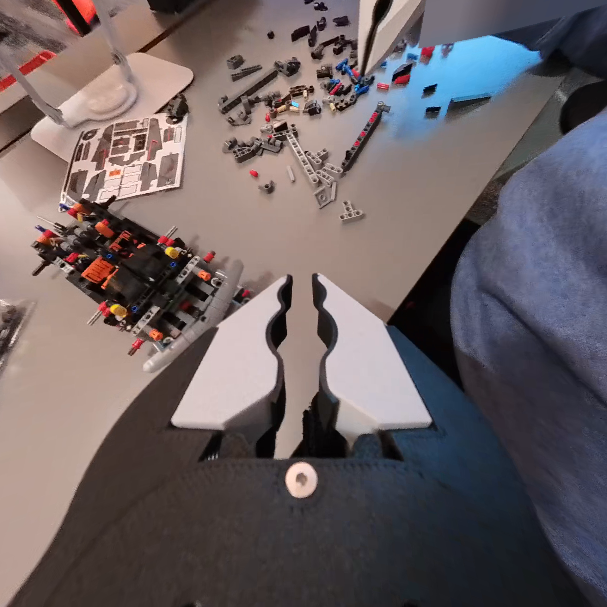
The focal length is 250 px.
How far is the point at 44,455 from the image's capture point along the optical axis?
8.36 inches

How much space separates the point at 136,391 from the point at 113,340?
0.058 m

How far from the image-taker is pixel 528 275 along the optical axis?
0.564 ft

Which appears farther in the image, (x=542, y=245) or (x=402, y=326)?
(x=402, y=326)

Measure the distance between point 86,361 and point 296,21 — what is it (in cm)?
56.9

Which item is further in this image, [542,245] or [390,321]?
[390,321]

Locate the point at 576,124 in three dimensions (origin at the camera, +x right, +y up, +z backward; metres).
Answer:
(0.288, 0.189, -0.269)

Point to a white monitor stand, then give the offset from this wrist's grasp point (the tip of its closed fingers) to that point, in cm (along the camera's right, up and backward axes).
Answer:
(108, 95), offset (-29.1, 29.5, -22.8)

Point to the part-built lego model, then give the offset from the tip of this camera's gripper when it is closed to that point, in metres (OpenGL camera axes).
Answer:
(125, 276), offset (-0.152, 0.008, -0.066)

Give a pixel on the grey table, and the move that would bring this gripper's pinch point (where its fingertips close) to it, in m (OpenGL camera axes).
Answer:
(328, 249), offset (0.025, 0.037, -0.099)

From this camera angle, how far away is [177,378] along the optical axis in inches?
2.94

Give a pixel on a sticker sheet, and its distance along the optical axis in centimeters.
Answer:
(128, 157), 33.6 centimeters

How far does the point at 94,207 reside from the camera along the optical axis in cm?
27.8

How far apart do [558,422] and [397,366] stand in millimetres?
152

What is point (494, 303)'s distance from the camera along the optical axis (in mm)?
202

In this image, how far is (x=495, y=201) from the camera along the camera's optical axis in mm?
651

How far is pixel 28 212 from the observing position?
0.325m

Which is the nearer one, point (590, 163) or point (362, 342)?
point (362, 342)

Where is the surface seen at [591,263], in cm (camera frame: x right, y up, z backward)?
(16.3, 2.3, -14.4)

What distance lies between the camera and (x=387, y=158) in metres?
0.283

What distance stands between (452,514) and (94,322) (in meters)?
0.305
